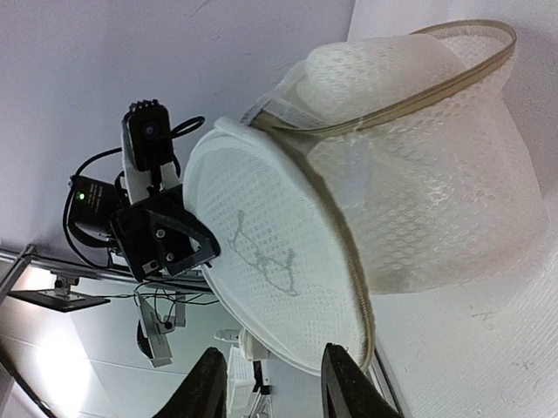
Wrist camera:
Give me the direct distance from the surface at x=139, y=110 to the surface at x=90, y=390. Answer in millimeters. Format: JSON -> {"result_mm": 2324}
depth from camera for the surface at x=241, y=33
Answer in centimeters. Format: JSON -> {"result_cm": 50.6}
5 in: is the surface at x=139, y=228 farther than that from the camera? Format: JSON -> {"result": true}
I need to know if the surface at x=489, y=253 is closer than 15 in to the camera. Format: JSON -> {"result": true}
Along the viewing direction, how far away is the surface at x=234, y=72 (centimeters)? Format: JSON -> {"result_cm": 54.2}
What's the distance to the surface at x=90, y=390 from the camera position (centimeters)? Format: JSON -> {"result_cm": 161.7}
